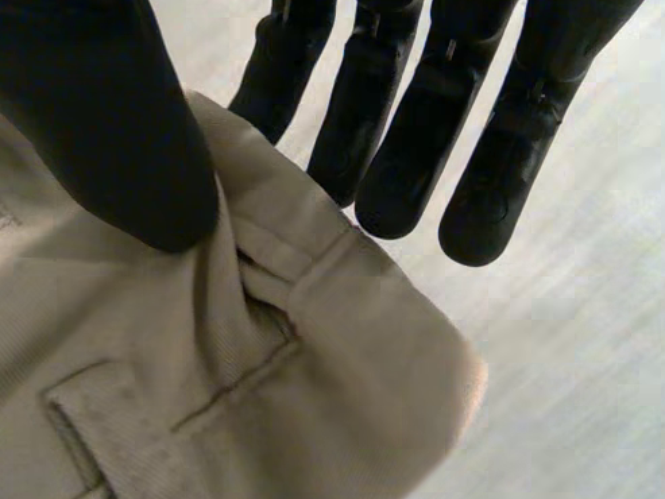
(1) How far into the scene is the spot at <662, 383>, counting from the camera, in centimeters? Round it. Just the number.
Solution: 48
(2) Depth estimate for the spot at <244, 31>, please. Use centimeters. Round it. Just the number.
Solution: 66
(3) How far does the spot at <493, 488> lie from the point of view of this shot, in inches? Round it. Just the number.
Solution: 17
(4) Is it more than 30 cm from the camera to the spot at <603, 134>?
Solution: yes
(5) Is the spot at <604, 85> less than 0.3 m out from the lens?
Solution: no
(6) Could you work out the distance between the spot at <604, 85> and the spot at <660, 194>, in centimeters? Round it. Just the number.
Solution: 15
